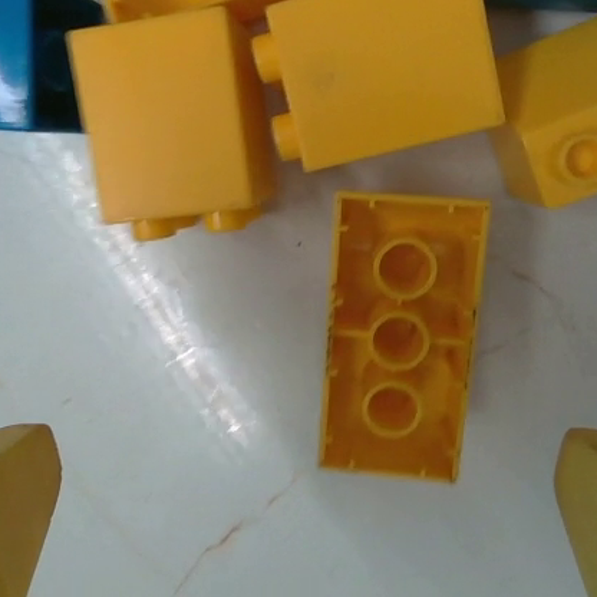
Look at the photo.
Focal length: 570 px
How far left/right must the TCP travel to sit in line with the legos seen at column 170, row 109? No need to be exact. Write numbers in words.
three centimetres left
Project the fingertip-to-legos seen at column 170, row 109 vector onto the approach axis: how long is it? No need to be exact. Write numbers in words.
four centimetres
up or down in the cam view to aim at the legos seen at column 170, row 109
up
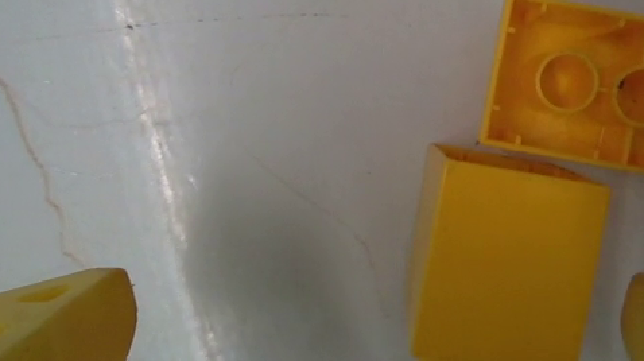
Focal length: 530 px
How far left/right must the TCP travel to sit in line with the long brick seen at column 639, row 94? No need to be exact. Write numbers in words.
five centimetres right
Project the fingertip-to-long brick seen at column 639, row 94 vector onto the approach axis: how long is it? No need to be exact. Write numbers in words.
three centimetres
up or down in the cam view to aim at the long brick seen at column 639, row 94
up
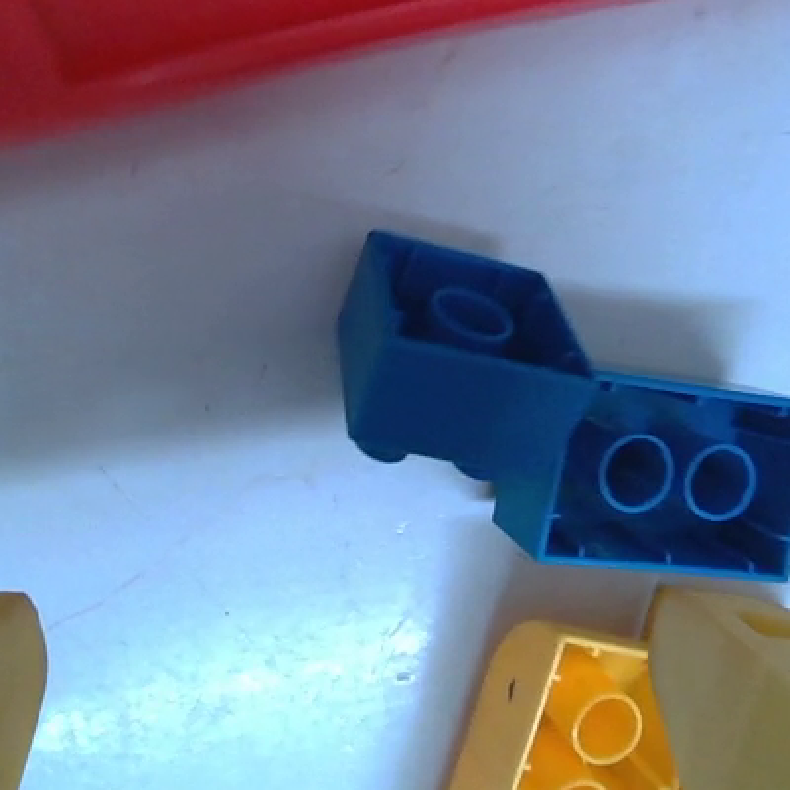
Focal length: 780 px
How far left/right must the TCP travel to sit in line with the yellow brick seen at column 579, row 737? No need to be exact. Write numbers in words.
four centimetres right
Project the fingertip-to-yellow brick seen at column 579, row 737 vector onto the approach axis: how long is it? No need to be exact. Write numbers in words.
two centimetres
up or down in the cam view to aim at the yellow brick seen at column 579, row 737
down
